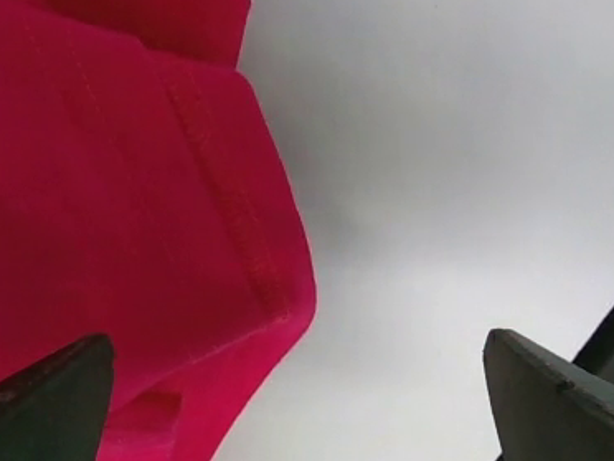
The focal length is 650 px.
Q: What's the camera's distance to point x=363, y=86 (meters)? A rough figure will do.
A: Maybe 0.17 meters.
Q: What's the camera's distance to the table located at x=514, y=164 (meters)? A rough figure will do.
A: Maybe 0.19 meters.
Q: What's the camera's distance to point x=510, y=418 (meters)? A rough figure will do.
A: Maybe 0.13 meters.
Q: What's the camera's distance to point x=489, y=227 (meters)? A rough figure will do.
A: Maybe 0.20 meters.
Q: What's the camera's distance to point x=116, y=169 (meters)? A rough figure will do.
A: Maybe 0.15 meters.
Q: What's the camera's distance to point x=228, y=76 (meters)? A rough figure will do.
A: Maybe 0.15 meters.
